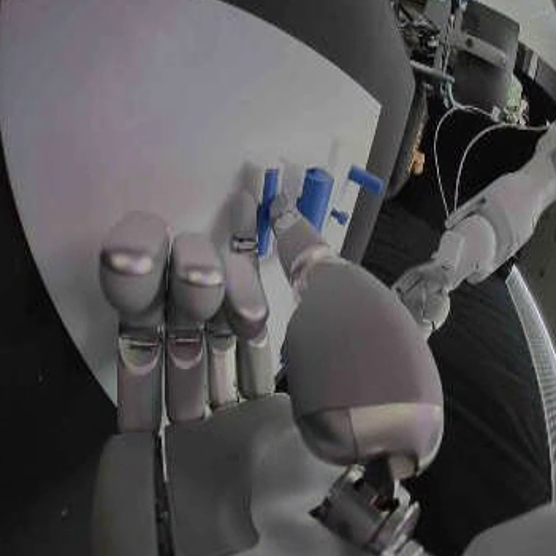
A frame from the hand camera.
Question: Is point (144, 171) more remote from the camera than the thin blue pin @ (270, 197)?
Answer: Nope

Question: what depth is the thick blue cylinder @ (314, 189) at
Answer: 0.14 metres

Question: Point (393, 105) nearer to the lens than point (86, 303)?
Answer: Nope

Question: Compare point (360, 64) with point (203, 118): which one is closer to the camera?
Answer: Point (203, 118)

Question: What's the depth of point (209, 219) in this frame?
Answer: 0.11 metres

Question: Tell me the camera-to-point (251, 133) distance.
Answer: 0.11 metres

